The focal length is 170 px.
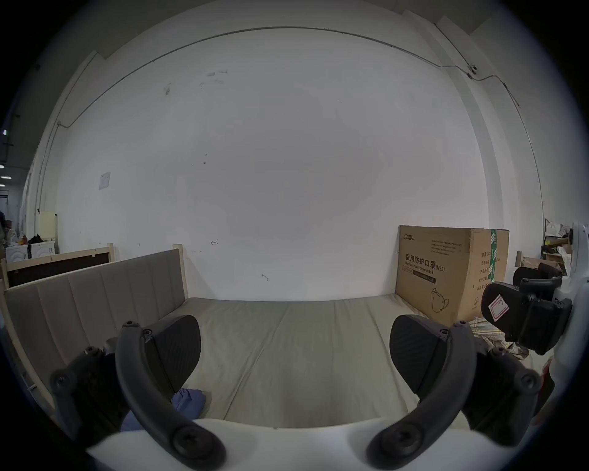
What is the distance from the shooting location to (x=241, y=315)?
0.885m

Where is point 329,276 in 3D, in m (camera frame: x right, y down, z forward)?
(0.226, 0.265, 1.113)

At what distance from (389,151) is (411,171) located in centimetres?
23.4

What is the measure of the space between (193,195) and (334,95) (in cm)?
128.2

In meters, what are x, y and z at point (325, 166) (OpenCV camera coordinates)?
(0.200, -0.458, 1.067)

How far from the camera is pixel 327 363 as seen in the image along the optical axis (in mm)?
515

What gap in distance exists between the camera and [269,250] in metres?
1.094

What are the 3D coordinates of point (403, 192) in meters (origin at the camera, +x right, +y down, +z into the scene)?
(0.791, -0.318, 1.079)

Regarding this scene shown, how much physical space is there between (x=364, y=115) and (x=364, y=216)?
0.778 m

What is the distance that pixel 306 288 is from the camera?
111.4 centimetres

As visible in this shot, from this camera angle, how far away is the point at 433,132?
3.355 feet

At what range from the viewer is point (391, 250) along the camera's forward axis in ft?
3.652

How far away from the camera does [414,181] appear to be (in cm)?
107.1

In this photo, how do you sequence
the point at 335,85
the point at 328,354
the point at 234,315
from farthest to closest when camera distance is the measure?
1. the point at 335,85
2. the point at 234,315
3. the point at 328,354

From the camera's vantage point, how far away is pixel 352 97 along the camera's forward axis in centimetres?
102.1

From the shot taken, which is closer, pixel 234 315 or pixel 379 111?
pixel 234 315

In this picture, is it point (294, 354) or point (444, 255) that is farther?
point (444, 255)

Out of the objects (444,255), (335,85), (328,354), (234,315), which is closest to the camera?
(328,354)

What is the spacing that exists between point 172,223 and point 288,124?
1.074m

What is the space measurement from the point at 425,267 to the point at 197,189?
5.011 ft

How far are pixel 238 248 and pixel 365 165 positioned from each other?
3.335ft

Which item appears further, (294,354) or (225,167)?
(225,167)

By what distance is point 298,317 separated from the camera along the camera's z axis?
88.5 centimetres
